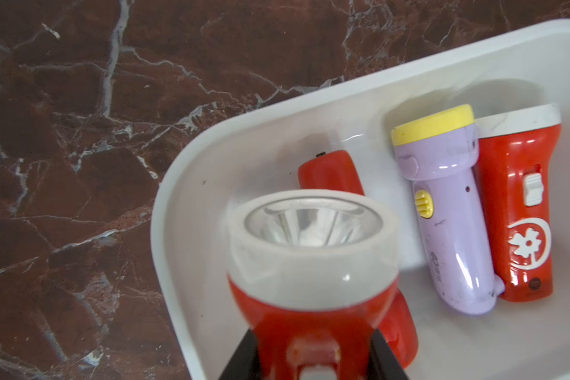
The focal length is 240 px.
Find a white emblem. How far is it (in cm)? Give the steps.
Position in the image: (526, 241)
Edge pixels: (529, 218), (529, 269)
Apparent span = 269 − 218 = 51 px
Real span ≈ 3.1 cm
Distance from the camera = focal length × real span ÷ apparent span = 240 × 3.1 ÷ 51 = 14.6 cm
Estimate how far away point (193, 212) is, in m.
0.121
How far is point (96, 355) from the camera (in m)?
0.164
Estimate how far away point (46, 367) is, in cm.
16.2
